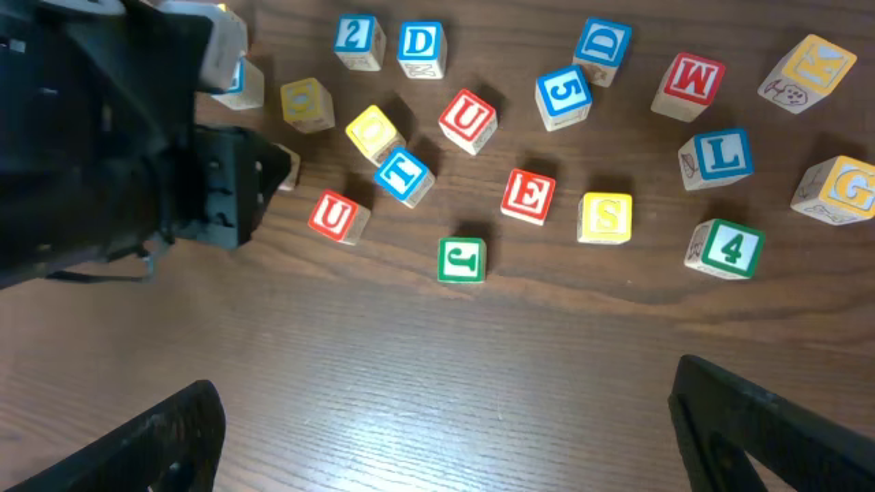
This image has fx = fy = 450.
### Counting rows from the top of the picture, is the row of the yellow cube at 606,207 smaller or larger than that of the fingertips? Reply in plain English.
The row number is smaller for the yellow cube at 606,207.

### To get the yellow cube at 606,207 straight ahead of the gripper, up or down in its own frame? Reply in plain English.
In the gripper frame, pointing straight at the yellow cube at 606,207 requires the gripper to move down.

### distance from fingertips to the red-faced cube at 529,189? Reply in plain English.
The red-faced cube at 529,189 is 22.4 cm away.

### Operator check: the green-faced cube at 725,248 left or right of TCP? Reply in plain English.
Easy: right.

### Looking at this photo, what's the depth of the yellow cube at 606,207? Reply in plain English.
Somewhere near 28.6 cm.

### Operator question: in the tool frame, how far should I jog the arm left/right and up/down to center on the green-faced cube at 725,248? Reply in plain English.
You'd move 17.8 cm to the right and 4.3 cm down.

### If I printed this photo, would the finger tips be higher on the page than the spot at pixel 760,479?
Yes.

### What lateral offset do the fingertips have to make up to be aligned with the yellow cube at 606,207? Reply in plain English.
11.1 cm to the right.

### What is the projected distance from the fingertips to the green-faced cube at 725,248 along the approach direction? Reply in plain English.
17.4 cm along the approach axis.

